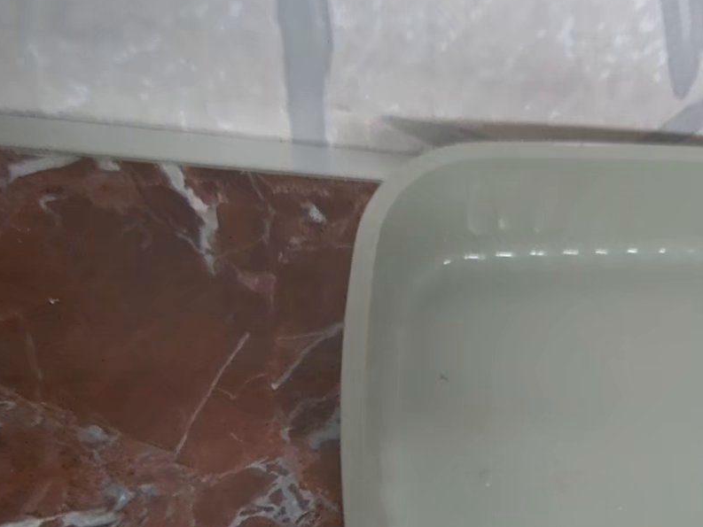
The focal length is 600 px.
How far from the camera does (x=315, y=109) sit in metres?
0.360

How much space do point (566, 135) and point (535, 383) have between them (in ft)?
0.511

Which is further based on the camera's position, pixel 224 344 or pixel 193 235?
pixel 193 235

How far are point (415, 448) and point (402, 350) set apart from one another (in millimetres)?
46

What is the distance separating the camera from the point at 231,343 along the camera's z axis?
0.290 metres

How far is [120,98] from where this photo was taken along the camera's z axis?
0.368 metres

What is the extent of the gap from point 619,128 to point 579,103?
0.110ft

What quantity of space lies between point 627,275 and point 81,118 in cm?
30.6

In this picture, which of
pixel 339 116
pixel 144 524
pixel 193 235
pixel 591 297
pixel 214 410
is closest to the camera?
pixel 144 524

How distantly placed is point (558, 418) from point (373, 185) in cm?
15.3

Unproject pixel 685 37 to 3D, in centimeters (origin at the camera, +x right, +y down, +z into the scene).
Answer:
(17.3, -11.0, 29.7)

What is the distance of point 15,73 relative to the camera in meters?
0.362

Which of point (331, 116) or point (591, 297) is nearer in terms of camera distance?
point (591, 297)

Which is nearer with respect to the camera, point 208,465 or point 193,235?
point 208,465

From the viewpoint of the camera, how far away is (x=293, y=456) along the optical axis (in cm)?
26.1

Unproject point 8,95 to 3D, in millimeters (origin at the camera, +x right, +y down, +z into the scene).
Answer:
(-169, -77, 373)

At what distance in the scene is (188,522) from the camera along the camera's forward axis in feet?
0.817

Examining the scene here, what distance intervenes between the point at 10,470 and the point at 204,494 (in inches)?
2.88

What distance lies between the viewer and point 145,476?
0.259 meters

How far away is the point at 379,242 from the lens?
0.248 metres

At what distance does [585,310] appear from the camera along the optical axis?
0.292 meters

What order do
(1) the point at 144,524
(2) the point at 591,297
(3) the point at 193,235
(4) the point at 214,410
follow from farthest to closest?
(3) the point at 193,235 → (2) the point at 591,297 → (4) the point at 214,410 → (1) the point at 144,524

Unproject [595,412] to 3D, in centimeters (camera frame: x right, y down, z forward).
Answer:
(11.7, 6.6, 26.3)
